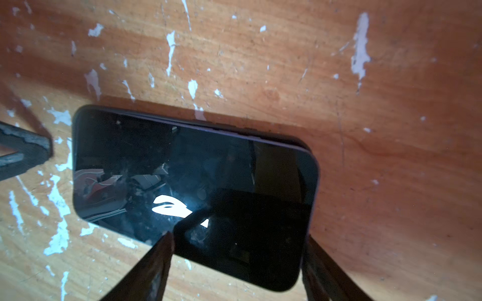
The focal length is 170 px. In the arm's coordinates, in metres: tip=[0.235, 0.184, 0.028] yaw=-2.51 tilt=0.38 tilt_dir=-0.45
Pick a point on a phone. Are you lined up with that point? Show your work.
Phone: at (220, 184)
Spot straight below the gripper: (235, 237)
Error right in the image ≈ -0.010 m
Error up in the image ≈ 0.029 m
Image right, in the arm's axes = (cos(yaw), sin(yaw)) = (cos(-2.51), sin(-2.51)) = (-0.807, -0.590)
Image up, in the arm's axes = (-sin(yaw), cos(yaw)) = (0.590, -0.807)
Move = error right * image right + error up * image up = -0.010 * (-0.807, -0.590) + 0.029 * (0.590, -0.807) = (0.025, -0.018) m
New position = tip + move = (0.235, 0.184) + (0.025, -0.018) = (0.260, 0.166) m
Length of the move = sqrt(0.025^2 + (-0.018)^2) = 0.031 m
Lined up (within 0.02 m)? 0.031 >= 0.02, so no
